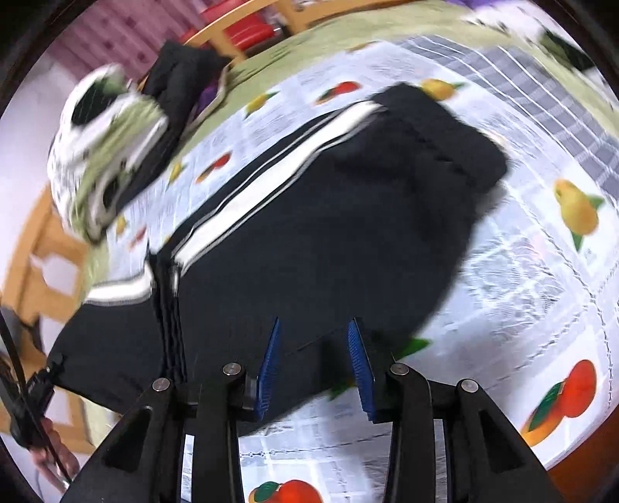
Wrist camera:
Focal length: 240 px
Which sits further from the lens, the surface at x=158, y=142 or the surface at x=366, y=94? surface at x=158, y=142
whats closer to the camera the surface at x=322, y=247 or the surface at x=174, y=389 surface at x=174, y=389
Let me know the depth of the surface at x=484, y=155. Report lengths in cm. 14.8
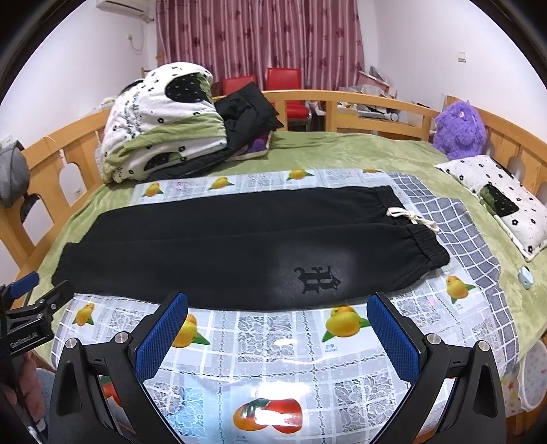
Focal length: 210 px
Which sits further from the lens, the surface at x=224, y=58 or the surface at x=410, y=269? surface at x=224, y=58
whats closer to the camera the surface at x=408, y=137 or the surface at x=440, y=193 surface at x=440, y=193
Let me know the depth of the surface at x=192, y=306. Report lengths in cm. 31.1
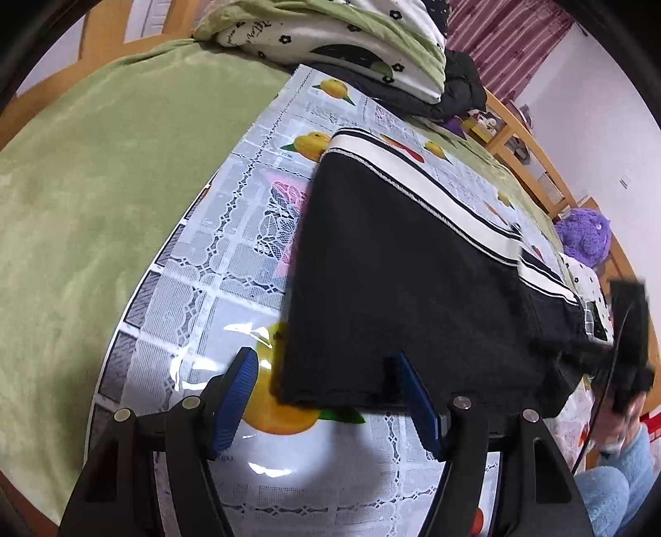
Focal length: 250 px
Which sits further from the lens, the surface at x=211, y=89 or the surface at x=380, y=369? surface at x=211, y=89
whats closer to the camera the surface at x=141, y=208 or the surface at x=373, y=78 surface at x=141, y=208
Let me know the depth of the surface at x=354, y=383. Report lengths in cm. 12.5
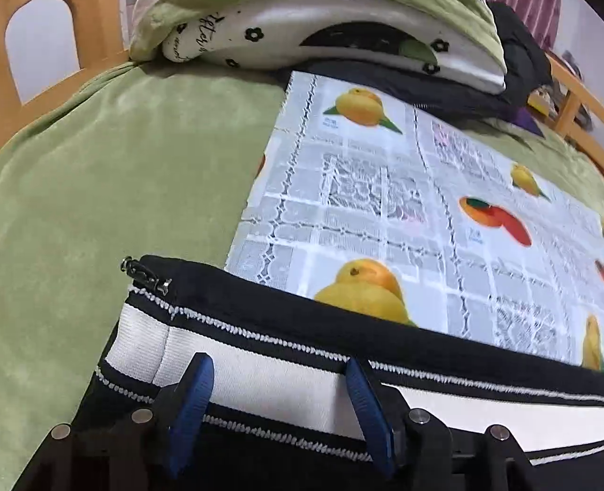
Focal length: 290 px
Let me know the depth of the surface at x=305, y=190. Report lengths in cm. 19.8
